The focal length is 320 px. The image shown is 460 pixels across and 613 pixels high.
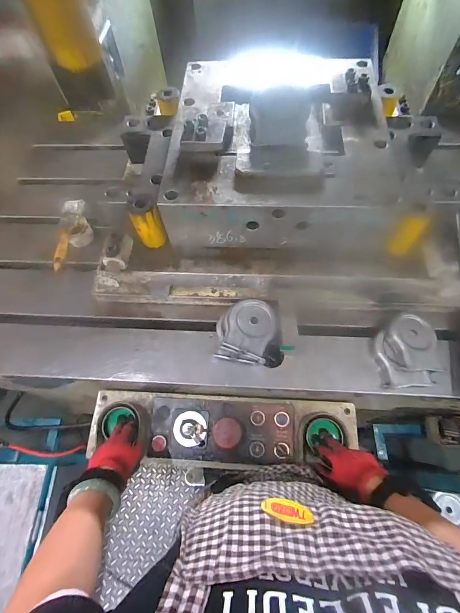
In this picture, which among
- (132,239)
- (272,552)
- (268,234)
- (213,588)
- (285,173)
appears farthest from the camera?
(132,239)

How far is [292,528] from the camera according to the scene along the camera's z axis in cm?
27.6

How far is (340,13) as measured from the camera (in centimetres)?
136.8

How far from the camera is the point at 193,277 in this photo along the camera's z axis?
0.62 meters

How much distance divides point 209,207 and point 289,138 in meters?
0.18

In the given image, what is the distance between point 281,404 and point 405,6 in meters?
1.43

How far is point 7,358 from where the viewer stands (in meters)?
0.68

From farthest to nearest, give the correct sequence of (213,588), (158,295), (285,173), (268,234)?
(158,295) > (268,234) > (285,173) > (213,588)

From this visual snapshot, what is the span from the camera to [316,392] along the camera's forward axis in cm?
68.5

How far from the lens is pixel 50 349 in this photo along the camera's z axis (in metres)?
0.69

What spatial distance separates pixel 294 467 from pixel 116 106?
110.8 centimetres

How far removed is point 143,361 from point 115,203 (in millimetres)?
325

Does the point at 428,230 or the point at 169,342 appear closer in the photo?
the point at 428,230

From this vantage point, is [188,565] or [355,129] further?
[355,129]

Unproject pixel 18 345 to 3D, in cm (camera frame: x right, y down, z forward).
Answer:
(-45.6, 8.5, 68.7)

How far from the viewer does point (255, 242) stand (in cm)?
57.3

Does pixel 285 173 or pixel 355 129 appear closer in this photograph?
pixel 285 173

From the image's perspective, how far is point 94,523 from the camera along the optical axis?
41.5cm

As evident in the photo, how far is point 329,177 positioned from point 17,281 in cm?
76.9

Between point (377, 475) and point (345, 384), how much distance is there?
198 millimetres

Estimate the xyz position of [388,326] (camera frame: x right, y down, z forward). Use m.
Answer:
(0.317, 0.041, 0.636)

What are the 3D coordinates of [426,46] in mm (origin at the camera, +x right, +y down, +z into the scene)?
(610, -811, 990)

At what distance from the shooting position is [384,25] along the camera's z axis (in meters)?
1.25
